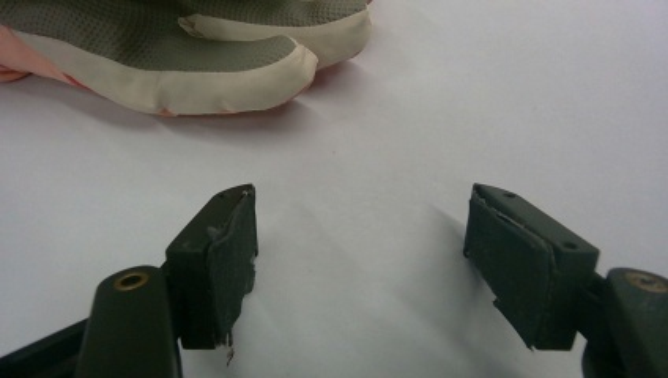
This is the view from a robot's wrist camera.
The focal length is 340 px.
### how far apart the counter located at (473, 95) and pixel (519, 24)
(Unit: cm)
about 5.6 centimeters

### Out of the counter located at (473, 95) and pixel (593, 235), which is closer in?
pixel (593, 235)

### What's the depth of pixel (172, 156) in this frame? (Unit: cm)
about 13.4 centimeters

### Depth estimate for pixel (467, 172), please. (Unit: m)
about 0.130 meters

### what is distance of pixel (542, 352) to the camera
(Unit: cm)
about 8.8 centimeters

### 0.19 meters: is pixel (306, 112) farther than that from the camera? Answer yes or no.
no

